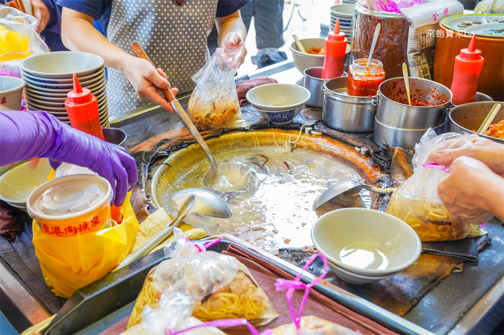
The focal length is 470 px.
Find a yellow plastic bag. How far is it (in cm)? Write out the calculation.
Pixel: (84, 253)
Endpoints: (42, 272), (138, 228)
Size in the image = √((138 − 42)² + (272 − 228)²) = 106 px
Actual size ≈ 12.8 cm
Distance from the camera = focal length × actual size ÷ size in the image = 470 × 12.8 ÷ 106 = 56.8 cm
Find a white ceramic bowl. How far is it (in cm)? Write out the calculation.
Pixel: (365, 241)
Endpoints: (311, 230), (420, 251)
Size in the image = √((420 − 311)² + (251 − 230)²) = 111 px
Actual size ≈ 15.6 cm
Distance from the camera = focal length × actual size ÷ size in the image = 470 × 15.6 ÷ 111 = 66.1 cm
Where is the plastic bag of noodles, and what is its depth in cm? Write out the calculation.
Pixel: (205, 285)
Endpoints: (150, 271), (274, 308)
Size in the image = √((274 − 150)² + (308 − 271)²) = 129 px
Actual size ≈ 15.1 cm
Distance from the camera = focal length × actual size ÷ size in the image = 470 × 15.1 ÷ 129 = 55.0 cm
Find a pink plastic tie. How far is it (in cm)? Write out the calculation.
Pixel: (223, 325)
Endpoints: (164, 330), (271, 330)
Size in the image = 271 − 164 = 107 px
Actual size ≈ 11.5 cm
Distance from the camera = focal length × actual size ÷ size in the image = 470 × 11.5 ÷ 107 = 50.5 cm
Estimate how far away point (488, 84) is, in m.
1.009
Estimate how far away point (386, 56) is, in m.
1.143
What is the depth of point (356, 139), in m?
1.014
